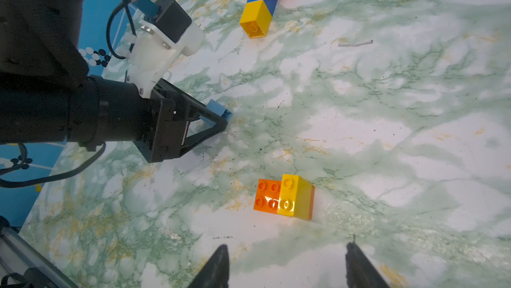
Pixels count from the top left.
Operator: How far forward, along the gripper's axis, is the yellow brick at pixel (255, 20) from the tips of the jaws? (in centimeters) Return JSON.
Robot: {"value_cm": 29.1}
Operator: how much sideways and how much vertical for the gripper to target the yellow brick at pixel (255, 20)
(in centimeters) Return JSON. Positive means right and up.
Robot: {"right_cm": -4.6, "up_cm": 9.1}
